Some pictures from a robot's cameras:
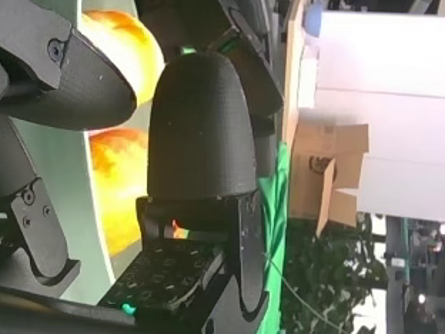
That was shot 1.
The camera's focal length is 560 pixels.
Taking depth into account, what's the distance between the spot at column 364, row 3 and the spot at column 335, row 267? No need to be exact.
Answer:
226 centimetres
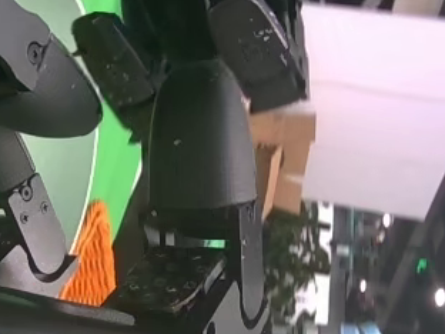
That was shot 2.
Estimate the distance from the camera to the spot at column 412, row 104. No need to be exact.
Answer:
263 centimetres
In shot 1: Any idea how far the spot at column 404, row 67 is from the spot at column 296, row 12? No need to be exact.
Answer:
66 centimetres
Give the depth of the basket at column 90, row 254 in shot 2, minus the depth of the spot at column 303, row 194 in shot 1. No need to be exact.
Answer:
-206 centimetres
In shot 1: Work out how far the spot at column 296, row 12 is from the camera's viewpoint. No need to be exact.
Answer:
213 centimetres
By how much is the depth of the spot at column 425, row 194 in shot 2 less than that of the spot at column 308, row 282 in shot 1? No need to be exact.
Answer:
162 centimetres
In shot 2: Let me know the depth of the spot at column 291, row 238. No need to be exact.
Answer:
477 centimetres
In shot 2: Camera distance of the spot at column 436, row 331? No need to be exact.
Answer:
504 centimetres
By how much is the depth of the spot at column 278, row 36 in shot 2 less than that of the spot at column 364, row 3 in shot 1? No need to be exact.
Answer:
284 centimetres
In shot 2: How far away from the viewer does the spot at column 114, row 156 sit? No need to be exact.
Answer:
74 centimetres
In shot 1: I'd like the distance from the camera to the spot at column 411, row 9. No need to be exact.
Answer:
288 centimetres
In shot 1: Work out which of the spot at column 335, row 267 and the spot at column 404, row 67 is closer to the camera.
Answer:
the spot at column 404, row 67
